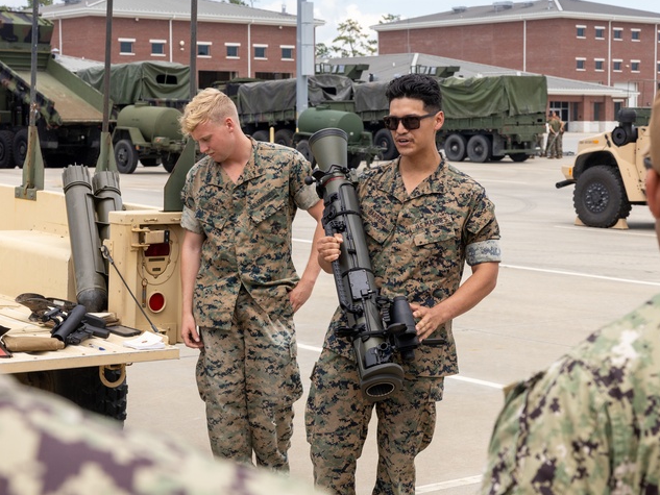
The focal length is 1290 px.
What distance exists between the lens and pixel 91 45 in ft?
219

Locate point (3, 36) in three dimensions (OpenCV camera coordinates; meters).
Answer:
(-6.61, -4.27, 26.29)

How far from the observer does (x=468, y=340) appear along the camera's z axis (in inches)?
377

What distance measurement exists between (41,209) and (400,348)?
2.92 meters

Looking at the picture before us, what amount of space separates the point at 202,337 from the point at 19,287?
4.67 ft

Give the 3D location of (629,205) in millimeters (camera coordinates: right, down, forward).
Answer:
(4288, -598, 18345)

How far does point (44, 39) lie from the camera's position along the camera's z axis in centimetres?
2298

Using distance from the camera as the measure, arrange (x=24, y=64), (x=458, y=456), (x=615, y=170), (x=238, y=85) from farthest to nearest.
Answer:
(x=238, y=85) > (x=24, y=64) > (x=615, y=170) > (x=458, y=456)

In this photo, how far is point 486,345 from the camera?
9371mm

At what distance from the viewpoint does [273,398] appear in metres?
5.27

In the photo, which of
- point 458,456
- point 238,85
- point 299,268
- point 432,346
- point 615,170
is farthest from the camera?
point 238,85

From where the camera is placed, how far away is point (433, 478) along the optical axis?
6.05 metres

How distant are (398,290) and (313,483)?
139 centimetres

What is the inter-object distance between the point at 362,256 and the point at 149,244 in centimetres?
137

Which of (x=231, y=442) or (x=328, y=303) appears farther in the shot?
(x=328, y=303)

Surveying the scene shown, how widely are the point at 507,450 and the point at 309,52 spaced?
66.2ft

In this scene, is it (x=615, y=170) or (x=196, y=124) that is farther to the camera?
(x=615, y=170)

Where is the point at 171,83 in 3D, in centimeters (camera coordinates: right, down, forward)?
(-418, -432, 3413)

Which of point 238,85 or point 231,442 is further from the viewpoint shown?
point 238,85

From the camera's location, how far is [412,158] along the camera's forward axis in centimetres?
480

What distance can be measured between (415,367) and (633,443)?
118 inches

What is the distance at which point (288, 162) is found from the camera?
5428 mm

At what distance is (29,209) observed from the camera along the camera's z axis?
22.6 ft
